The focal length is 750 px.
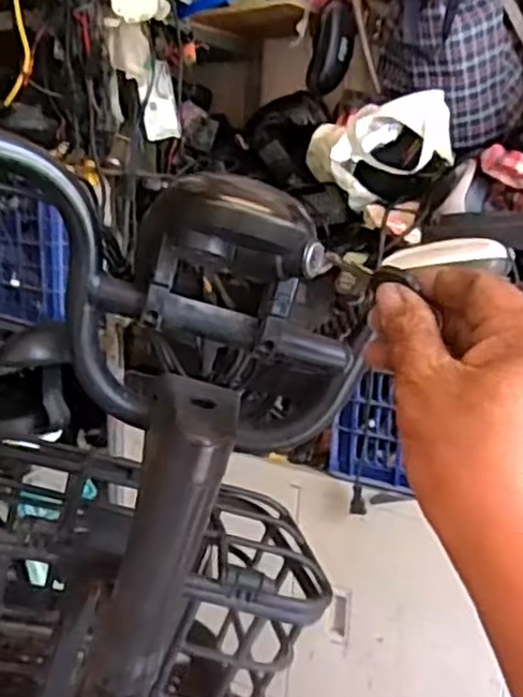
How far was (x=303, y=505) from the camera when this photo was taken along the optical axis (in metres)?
1.314

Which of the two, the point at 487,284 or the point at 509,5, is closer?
the point at 487,284

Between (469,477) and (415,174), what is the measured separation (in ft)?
3.217

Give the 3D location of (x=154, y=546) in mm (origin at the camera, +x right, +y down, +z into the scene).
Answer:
(-66, 122, 456)

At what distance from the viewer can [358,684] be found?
128.3cm

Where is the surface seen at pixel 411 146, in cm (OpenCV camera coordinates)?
(23.6, -32.0, 121.6)

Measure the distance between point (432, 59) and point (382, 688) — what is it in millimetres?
1050

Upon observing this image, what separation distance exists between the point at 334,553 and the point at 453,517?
1033 millimetres

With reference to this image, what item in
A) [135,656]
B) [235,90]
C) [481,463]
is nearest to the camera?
[481,463]

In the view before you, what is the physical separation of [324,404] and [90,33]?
1.024 meters

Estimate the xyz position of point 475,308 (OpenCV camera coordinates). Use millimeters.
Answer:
(97, -18, 347)

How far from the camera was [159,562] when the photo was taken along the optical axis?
46.1 cm

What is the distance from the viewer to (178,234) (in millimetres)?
427

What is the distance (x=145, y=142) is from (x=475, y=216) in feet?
1.875

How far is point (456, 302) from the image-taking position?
36.5 cm

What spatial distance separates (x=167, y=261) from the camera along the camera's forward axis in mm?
442

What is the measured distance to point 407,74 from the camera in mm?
1329

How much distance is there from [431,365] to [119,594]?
25.6 centimetres

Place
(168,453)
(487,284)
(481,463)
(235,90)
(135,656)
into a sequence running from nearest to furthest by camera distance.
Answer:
(481,463)
(487,284)
(168,453)
(135,656)
(235,90)

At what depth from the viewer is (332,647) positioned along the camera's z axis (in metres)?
1.314

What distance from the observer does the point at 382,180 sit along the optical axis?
4.013ft

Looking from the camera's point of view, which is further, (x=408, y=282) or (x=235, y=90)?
(x=235, y=90)

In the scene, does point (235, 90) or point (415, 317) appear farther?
point (235, 90)
